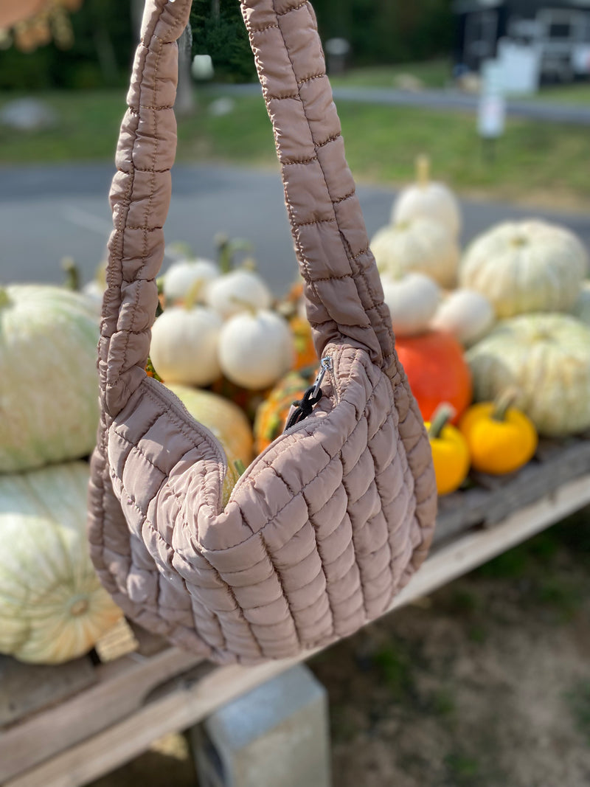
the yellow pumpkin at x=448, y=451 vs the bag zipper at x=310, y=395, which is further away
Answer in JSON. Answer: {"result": "yellow pumpkin"}
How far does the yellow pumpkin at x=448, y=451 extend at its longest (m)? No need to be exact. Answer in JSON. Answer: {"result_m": 0.12}
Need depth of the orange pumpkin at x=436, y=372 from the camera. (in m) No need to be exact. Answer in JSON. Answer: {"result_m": 1.31}
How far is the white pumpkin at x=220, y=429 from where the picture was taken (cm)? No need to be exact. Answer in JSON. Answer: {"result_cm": 119}
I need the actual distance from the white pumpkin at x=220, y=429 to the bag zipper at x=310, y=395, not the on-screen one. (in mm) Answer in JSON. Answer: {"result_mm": 407}
